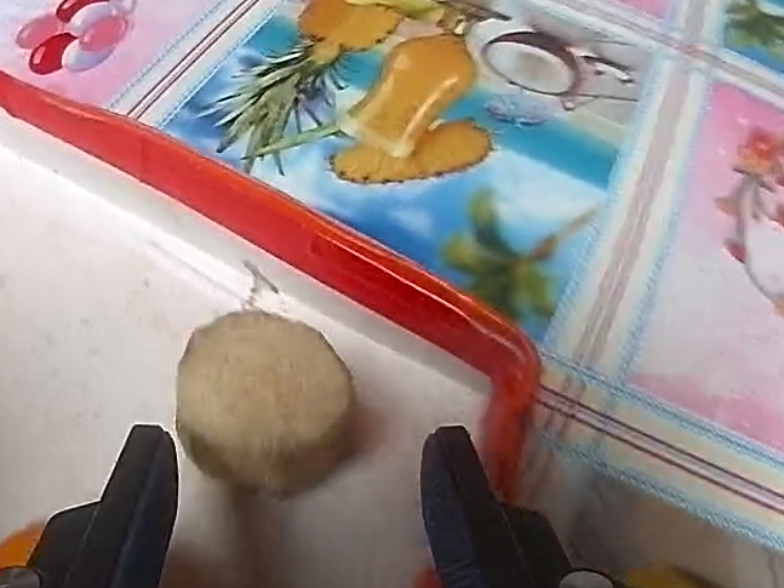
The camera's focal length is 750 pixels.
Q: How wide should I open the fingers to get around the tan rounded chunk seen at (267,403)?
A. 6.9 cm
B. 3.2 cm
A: B.
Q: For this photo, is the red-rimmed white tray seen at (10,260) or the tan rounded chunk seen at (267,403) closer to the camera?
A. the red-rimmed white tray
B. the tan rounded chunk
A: B.
